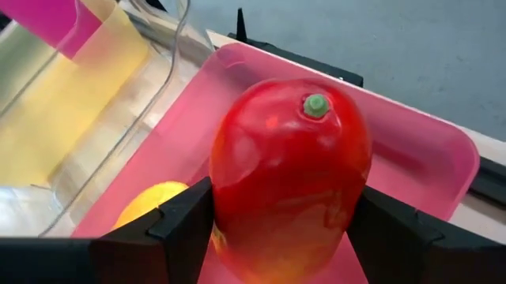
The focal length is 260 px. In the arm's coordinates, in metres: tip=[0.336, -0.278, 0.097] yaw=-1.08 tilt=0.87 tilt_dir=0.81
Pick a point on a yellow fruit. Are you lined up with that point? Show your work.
Yellow fruit: pixel (162, 192)
Going straight down, the gripper lands at: (277, 186)
Offset right in the image ≈ -0.097 m
Offset up in the image ≈ 0.016 m, ignoring height (the point only appears below the landing spot because of the viewpoint)
Image right, in the arm's axes = (cos(yaw), sin(yaw)) = (cos(-1.08), sin(-1.08)) = (0.471, -0.882)
Image up, in the arm's axes = (-sin(yaw), cos(yaw)) = (0.882, 0.471)
Move = offset right * image right + offset up * image up = -0.097 * (0.471, -0.882) + 0.016 * (0.882, 0.471) = (-0.032, 0.093) m
Goal = tip + move = (0.336, -0.278) + (-0.032, 0.093) = (0.304, -0.185) m
Distance to move = sqrt((-0.032)^2 + 0.093^2) = 0.098 m
Lined up (within 0.02 m)? 0.098 >= 0.02, so no
